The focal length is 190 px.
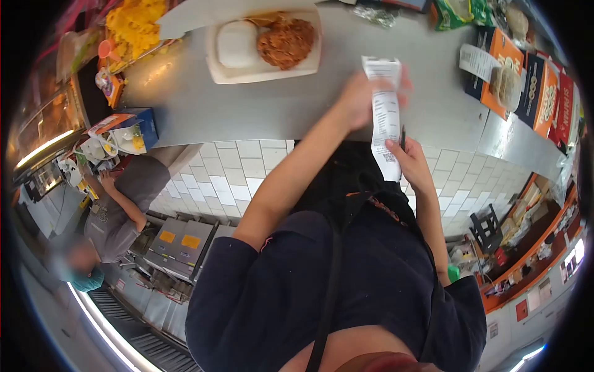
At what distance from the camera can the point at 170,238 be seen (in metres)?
1.908

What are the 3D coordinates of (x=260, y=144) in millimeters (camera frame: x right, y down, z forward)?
(-314, -283, 1392)

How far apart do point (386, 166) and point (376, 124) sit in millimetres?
72

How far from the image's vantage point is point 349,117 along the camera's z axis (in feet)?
0.904

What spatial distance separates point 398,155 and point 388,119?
6.7cm

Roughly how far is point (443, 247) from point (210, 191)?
6.575 ft

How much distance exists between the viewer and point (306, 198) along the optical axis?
1.276ft

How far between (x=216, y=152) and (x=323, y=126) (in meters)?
1.442

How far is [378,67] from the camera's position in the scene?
0.744 ft

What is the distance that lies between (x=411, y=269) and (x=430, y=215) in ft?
0.497

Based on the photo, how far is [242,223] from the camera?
306 millimetres

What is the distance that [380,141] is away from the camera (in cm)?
31.1

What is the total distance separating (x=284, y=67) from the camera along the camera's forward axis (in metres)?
0.287

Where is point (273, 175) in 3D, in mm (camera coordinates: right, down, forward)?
(-48, -10, 322)

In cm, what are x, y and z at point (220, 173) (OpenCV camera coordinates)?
(-74.9, -7.5, 165.4)

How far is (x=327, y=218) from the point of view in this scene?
241mm

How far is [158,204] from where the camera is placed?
2.182m
